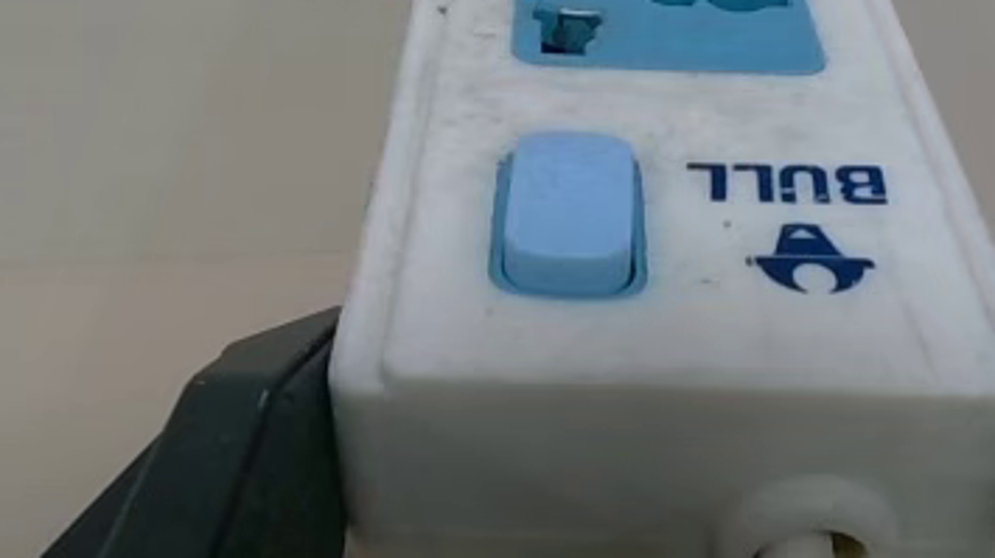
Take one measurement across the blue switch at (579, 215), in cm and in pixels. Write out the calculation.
Real span ~ 1.2 cm
Edge pixels: (494, 215), (640, 215)
Span in pixels = 640 - 494 = 146 px
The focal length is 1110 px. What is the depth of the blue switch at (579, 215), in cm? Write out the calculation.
Distance from the camera = focal length * real span / span in pixels = 1110 * 1.2 / 146 = 9.1 cm
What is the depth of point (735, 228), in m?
0.093
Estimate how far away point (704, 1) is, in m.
0.122
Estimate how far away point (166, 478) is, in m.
0.068
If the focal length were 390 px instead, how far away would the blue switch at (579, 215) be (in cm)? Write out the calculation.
Distance from the camera = focal length * real span / span in pixels = 390 * 1.2 / 146 = 3.2 cm
